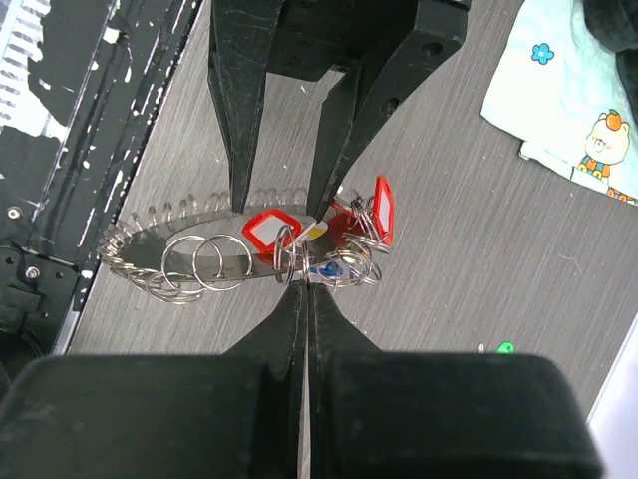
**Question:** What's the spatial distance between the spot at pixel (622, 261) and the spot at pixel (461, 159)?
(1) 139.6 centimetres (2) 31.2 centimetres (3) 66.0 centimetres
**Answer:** (2)

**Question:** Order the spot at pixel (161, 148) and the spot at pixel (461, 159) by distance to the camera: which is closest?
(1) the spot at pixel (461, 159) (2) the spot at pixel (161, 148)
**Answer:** (2)

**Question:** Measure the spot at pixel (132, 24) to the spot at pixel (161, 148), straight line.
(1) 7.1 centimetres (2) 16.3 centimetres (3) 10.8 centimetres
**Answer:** (3)

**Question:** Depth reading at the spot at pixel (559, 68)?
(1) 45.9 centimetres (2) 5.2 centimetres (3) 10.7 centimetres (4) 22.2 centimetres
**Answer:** (1)

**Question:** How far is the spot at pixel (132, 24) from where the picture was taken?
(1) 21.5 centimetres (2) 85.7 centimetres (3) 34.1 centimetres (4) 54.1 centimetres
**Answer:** (3)

